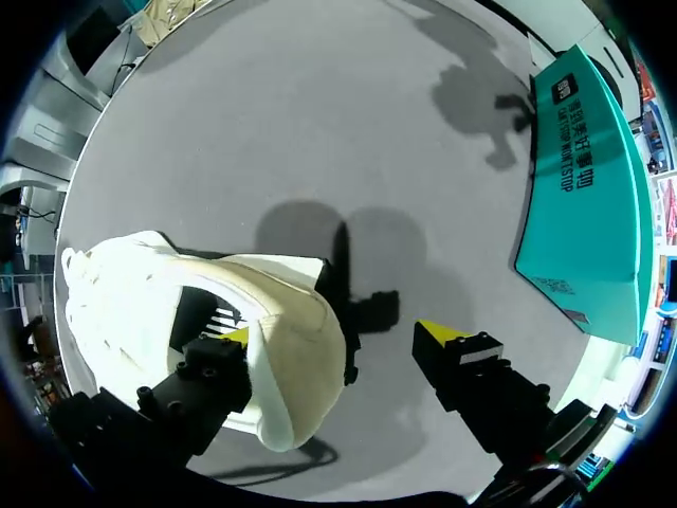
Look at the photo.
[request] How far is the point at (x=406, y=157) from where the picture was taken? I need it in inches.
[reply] 6.9 inches
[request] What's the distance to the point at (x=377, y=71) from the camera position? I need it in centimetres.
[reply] 17.8 centimetres
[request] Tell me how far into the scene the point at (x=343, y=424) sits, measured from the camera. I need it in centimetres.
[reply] 16.0 centimetres
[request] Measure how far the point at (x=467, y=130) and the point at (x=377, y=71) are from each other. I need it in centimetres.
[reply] 11.0 centimetres
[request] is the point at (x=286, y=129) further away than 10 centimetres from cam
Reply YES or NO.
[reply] YES
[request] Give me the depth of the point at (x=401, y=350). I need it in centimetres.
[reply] 16.7 centimetres
